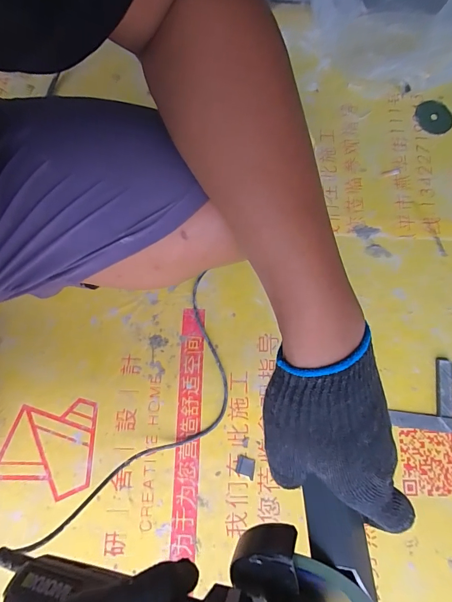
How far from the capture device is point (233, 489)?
635mm

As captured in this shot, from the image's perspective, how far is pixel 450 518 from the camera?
651 mm

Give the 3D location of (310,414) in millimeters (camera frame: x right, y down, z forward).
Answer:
(51, 67, 214)

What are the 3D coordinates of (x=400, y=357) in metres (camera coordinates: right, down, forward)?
(0.343, 0.107, 0.687)

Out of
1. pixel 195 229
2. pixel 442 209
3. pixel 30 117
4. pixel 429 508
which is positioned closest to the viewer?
pixel 195 229

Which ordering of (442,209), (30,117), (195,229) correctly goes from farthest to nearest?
(442,209) > (30,117) > (195,229)

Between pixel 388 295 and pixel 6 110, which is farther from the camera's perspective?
pixel 388 295

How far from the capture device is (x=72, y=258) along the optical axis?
297 mm

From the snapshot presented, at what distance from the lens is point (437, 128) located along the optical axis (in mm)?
758

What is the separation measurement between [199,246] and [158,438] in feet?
1.60

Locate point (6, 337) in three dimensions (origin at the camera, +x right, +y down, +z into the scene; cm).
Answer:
(-41.7, 6.6, 65.7)

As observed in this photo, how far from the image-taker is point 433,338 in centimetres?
69.0

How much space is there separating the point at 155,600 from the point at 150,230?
262 mm

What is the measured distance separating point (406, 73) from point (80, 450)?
97.0 centimetres

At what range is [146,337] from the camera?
0.68 meters

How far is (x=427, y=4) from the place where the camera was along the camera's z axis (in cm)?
69.3

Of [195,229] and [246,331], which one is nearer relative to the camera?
[195,229]

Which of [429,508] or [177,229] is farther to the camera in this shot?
[429,508]

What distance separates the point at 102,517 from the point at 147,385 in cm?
22.5

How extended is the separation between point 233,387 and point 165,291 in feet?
0.76

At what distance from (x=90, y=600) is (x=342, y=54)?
0.98m

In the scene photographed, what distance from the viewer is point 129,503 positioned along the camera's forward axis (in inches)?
24.69

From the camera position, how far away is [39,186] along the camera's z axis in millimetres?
276
